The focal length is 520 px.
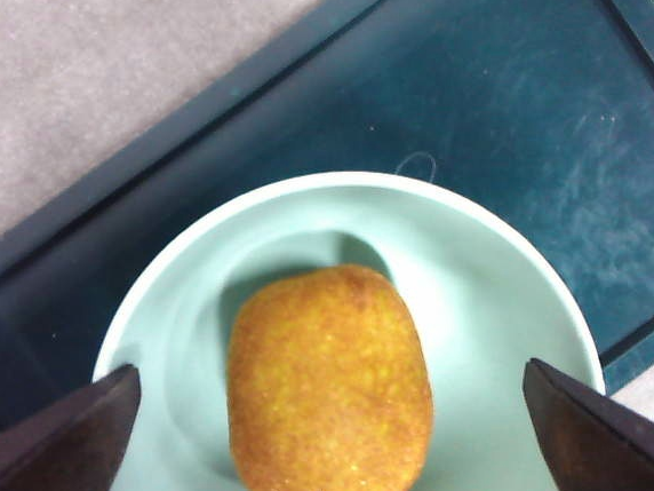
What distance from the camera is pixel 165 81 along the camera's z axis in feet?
0.586

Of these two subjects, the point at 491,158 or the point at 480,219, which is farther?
the point at 491,158

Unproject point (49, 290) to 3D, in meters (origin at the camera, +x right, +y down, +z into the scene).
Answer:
(-0.092, 0.015, 0.176)

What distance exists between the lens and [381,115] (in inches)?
6.94

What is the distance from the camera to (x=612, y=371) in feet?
0.581

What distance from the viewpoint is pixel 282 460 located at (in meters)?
0.130

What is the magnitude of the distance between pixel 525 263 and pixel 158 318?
9.9 centimetres

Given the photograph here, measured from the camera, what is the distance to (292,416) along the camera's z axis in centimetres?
12.9

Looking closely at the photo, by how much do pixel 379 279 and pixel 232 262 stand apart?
0.162 feet

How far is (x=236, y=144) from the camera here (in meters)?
0.175

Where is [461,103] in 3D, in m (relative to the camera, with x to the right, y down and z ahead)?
(0.046, -0.048, 0.176)

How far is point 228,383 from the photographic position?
5.64 inches

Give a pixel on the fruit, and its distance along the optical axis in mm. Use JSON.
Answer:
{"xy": [328, 369], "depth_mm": 130}

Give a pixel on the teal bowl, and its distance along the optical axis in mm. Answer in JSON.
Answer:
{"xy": [486, 286], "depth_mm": 158}

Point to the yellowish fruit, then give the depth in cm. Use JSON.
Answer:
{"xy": [328, 394], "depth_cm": 12.9}

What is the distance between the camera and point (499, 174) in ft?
0.580

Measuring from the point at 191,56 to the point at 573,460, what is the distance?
16.2 cm

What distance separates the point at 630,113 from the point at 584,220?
0.129ft

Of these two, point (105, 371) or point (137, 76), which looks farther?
point (137, 76)

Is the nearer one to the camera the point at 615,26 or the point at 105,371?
the point at 105,371
